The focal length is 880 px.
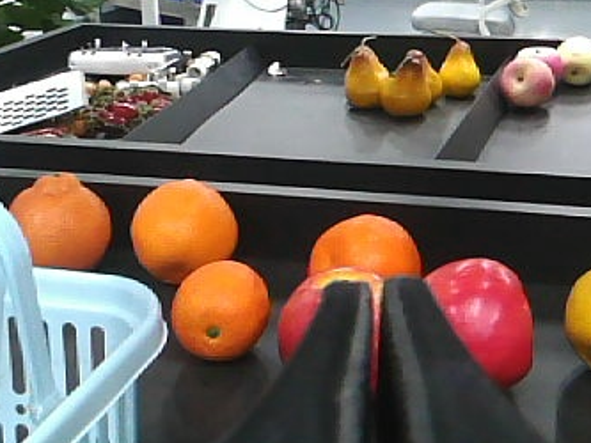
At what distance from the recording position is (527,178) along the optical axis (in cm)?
86.7

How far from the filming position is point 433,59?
1473 mm

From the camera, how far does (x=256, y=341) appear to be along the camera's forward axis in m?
0.686

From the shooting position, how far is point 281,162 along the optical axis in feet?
3.078

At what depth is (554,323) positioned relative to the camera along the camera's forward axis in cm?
72.5

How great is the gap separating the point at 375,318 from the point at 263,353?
60.3cm

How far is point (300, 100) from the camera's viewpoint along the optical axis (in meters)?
1.404

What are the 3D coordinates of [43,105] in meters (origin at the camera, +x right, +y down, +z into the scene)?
(-0.351, -0.164, 1.264)

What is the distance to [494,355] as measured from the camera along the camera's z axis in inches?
23.19

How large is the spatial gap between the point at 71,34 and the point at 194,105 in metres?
0.468

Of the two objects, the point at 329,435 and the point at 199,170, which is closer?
the point at 329,435

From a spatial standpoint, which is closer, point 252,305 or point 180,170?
point 252,305

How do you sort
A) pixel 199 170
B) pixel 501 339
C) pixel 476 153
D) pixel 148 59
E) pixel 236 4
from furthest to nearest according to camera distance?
pixel 236 4
pixel 148 59
pixel 476 153
pixel 199 170
pixel 501 339

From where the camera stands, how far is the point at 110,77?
5.012 feet

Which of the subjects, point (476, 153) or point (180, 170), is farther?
point (476, 153)

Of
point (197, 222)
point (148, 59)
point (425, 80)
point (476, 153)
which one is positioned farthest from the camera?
point (148, 59)

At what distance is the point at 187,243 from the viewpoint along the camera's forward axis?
2.542 feet

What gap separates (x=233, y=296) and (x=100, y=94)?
2.520ft

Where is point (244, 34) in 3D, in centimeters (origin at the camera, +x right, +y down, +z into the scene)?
(-9.5, -34.2, 159.9)

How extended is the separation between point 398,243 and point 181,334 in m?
0.179

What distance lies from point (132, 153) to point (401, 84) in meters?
0.447

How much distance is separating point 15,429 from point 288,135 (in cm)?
77.6

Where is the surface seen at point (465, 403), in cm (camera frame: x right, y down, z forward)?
(1.6, 1.7, 8.6)
